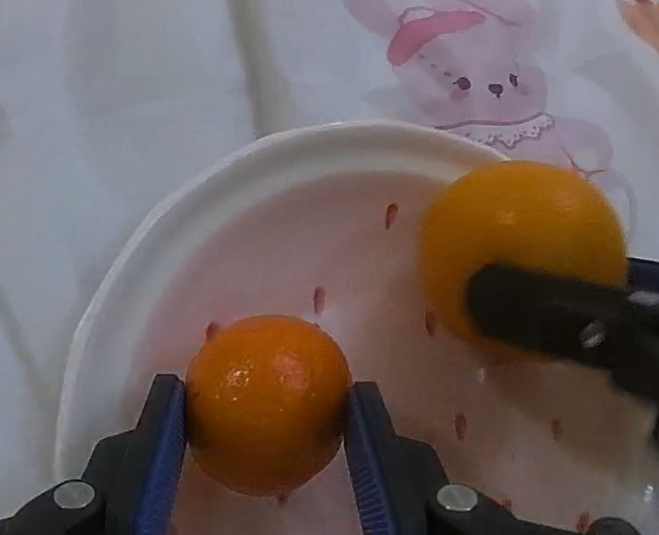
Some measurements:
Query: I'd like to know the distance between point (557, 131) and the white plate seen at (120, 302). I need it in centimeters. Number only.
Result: 18.4
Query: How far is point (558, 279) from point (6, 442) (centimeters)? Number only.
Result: 14.5
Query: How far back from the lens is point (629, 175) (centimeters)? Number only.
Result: 21.5
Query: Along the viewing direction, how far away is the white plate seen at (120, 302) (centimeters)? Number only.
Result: 13.0
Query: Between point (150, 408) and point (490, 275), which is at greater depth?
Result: point (490, 275)
